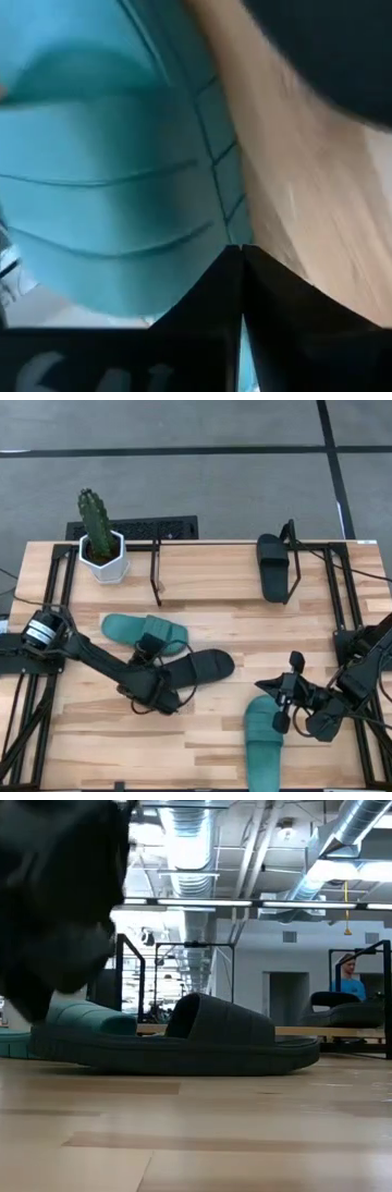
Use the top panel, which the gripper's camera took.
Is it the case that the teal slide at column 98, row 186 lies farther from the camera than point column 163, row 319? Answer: yes
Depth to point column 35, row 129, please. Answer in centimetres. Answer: Depth: 10.5 centimetres.
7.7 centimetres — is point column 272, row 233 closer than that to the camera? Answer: no
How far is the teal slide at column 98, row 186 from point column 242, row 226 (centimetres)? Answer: I get 6.3 centimetres.
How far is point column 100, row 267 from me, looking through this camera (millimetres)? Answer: I'd say 121 millimetres.
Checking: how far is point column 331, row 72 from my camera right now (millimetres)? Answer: Roughly 88 millimetres from the viewpoint.
